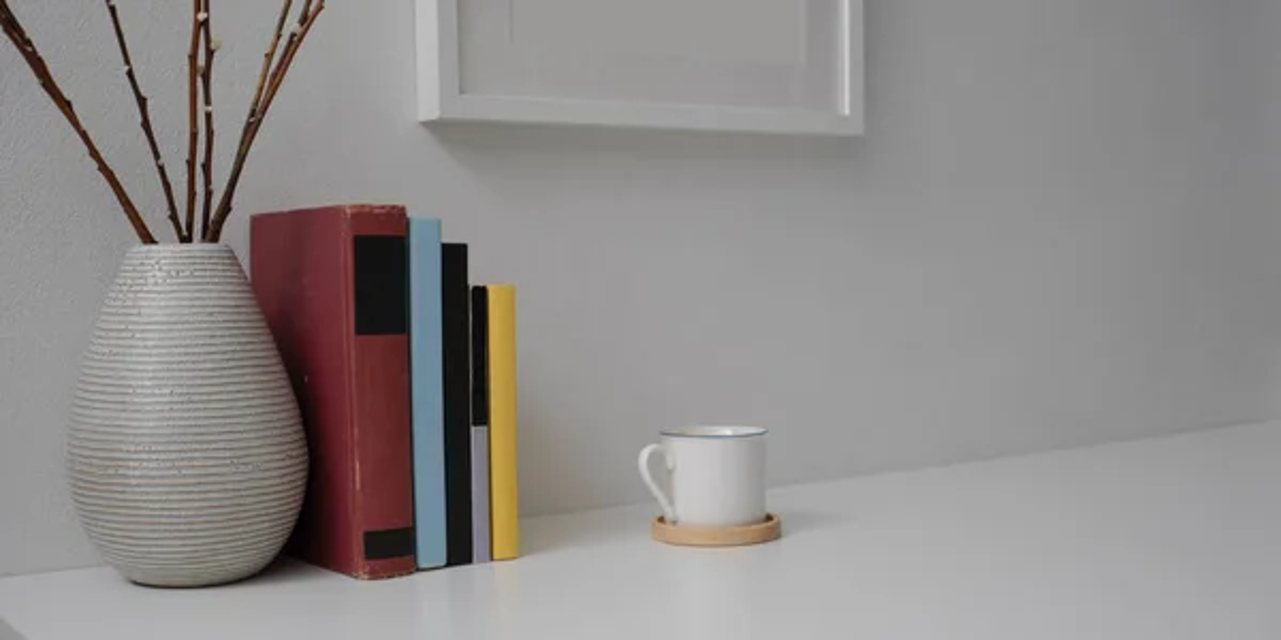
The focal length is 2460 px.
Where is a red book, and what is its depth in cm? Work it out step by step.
Location: (344, 376)
Opposite edges: (323, 210), (370, 577)
Size in the image = √((370 - 323)² + (577 - 210)²) = 370 px
Actual size ≈ 24.9 cm
Distance from the camera = focal length · actual size / size in the image = 2460 · 24.9 / 370 = 165.6 cm
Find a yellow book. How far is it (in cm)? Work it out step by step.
Location: (502, 421)
Opposite edges: (502, 284), (504, 557)
Size in the image = √((504 - 502)² + (557 - 284)²) = 273 px
Actual size ≈ 18.9 cm
Distance from the camera = focal length · actual size / size in the image = 2460 · 18.9 / 273 = 170.3 cm
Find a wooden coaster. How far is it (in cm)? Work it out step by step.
Location: (718, 534)
Opposite edges: (650, 534), (782, 532)
Size in the image = √((782 - 650)² + (534 - 532)²) = 132 px
Actual size ≈ 9.6 cm
Distance from the camera = focal length · actual size / size in the image = 2460 · 9.6 / 132 = 178.9 cm
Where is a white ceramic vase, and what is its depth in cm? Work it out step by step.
Location: (186, 423)
Opposite edges: (178, 248), (191, 585)
Size in the image = √((191 - 178)² + (585 - 248)²) = 337 px
Actual size ≈ 22.0 cm
Distance from the camera = focal length · actual size / size in the image = 2460 · 22.0 / 337 = 160.6 cm
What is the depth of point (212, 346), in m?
1.602
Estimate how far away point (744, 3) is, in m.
2.032
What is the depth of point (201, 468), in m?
1.584
